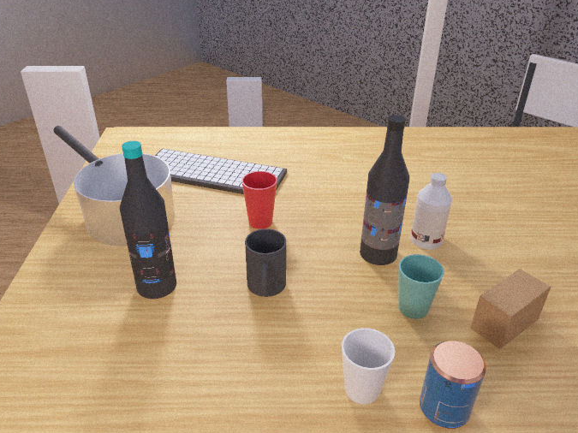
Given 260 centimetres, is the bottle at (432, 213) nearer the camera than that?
yep

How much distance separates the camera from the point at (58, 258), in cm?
106.7

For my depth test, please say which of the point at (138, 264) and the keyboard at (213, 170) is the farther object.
keyboard at (213, 170)

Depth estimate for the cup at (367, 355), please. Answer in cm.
82.0

